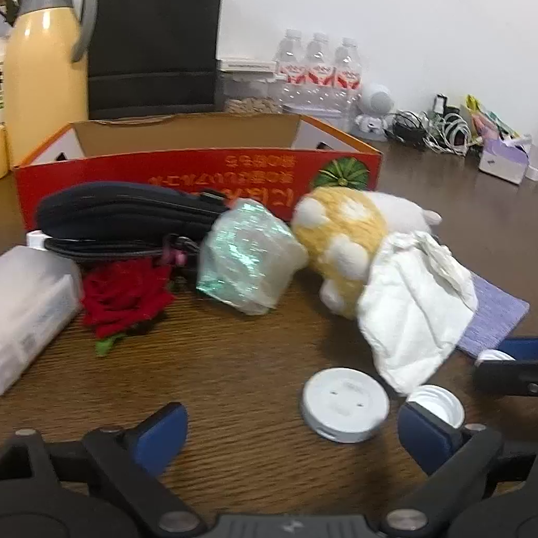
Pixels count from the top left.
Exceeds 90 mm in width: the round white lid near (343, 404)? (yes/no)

No.

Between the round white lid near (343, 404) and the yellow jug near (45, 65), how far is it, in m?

0.570 m.

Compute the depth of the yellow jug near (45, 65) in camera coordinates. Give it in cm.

37.8 cm.

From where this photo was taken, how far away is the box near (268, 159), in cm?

31.0 cm.

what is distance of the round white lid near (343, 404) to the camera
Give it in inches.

7.0 in.

